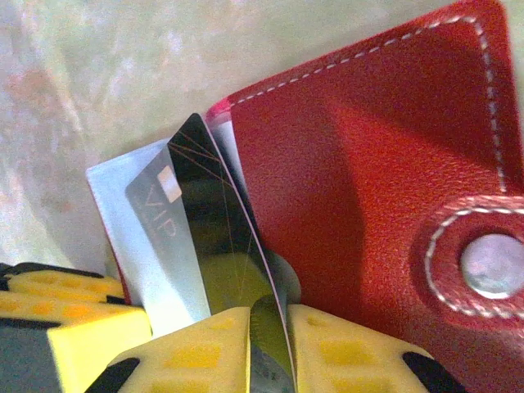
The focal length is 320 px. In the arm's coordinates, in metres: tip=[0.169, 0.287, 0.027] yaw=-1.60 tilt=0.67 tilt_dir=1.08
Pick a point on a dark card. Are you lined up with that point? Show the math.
Dark card: pixel (201, 213)
Where the gripper would land if lowered straight down: (270, 321)
Offset right in the image ≈ -0.029 m
Offset up in the image ≈ 0.029 m
Image right, in the arm's axes = (cos(yaw), sin(yaw)) = (cos(-1.60), sin(-1.60)) = (-0.029, -1.000)
Image up, in the arm's axes = (-sin(yaw), cos(yaw)) = (1.000, -0.029)
Move = offset right × image right + offset up × image up = -0.029 × (-0.029, -1.000) + 0.029 × (1.000, -0.029) = (0.030, 0.028) m
Goal = tip + move = (0.169, 0.287) + (0.030, 0.028) = (0.199, 0.315) m
Length of the move = √(0.030² + 0.028²) = 0.041 m
Lined up (within 0.02 m)? 0.041 ≥ 0.02, so no
